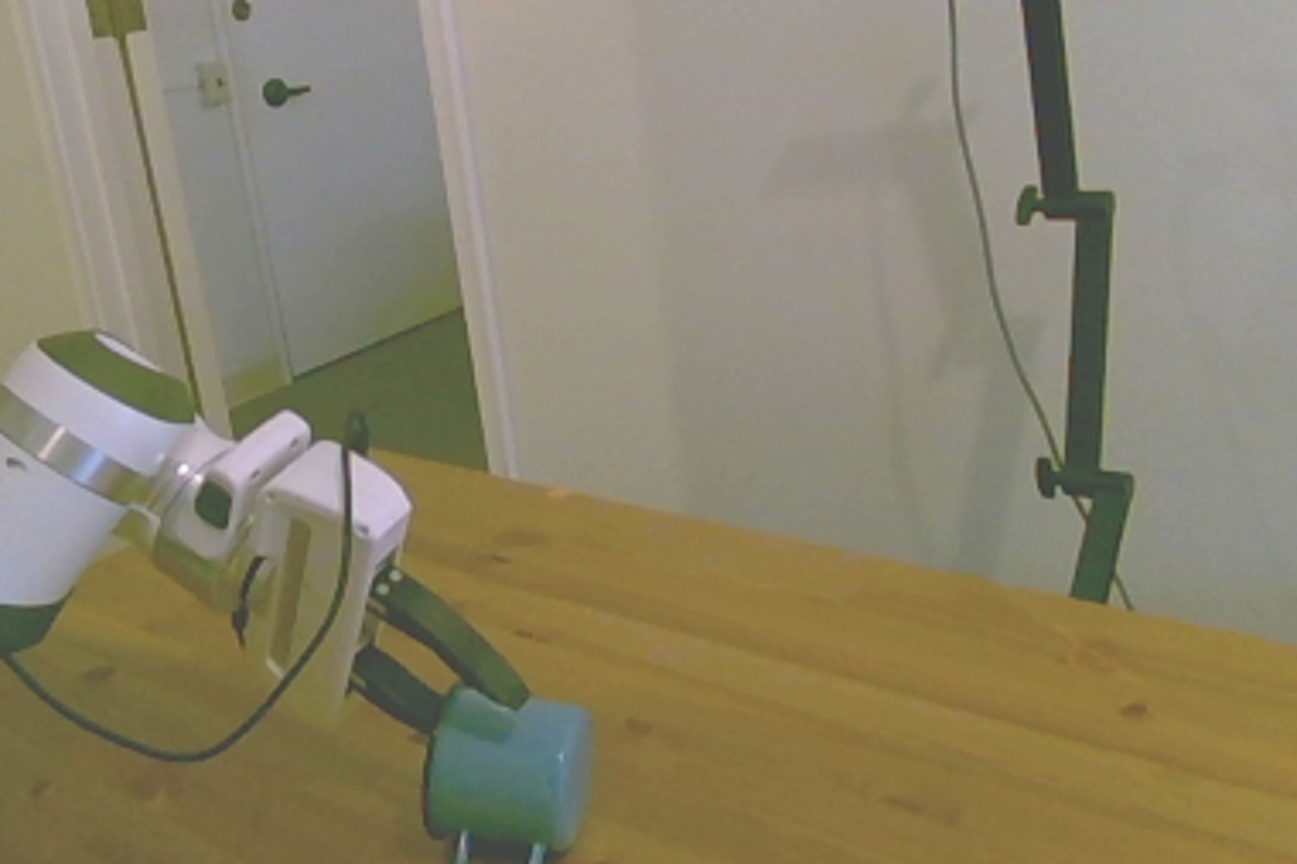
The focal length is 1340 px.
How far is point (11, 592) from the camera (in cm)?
68.6
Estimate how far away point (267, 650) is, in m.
0.81
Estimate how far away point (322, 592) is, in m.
0.75
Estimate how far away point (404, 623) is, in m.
0.73
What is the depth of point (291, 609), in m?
0.77
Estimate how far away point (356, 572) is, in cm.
72.0
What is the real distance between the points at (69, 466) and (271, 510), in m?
0.11
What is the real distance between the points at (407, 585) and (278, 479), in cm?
9.2
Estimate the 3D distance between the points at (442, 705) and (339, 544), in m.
0.13
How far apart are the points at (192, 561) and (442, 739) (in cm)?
17.3
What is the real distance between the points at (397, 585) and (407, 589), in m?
0.006
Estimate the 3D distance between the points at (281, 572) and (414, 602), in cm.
8.7
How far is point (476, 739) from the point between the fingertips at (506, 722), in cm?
3.1
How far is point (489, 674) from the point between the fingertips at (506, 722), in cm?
4.2
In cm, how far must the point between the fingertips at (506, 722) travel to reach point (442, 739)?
4.6
